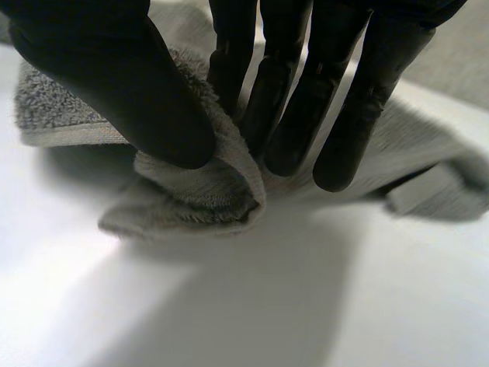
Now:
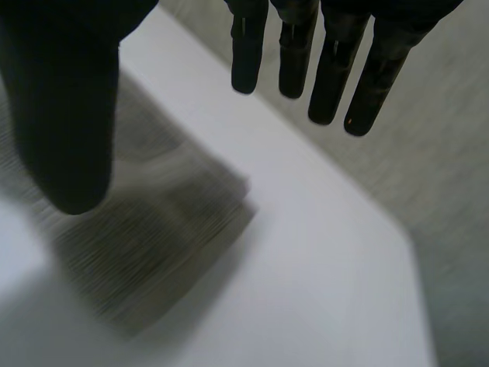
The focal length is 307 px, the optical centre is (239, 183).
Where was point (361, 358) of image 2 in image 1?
out of view
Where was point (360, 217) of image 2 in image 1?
out of view
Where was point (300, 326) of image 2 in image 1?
out of view
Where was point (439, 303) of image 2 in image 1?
out of view
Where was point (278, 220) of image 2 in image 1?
out of view
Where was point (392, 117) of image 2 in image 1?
out of view
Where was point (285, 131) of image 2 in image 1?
[467, 109]
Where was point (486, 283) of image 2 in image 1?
out of view
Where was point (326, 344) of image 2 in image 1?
out of view
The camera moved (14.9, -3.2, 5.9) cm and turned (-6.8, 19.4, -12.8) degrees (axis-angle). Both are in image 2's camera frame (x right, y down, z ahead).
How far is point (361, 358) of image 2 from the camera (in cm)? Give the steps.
Match in image 1: out of view, so can't triangulate
Depth: about 29.1 cm
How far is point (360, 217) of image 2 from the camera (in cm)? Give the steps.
Match in image 1: out of view, so can't triangulate
Depth: about 52.7 cm
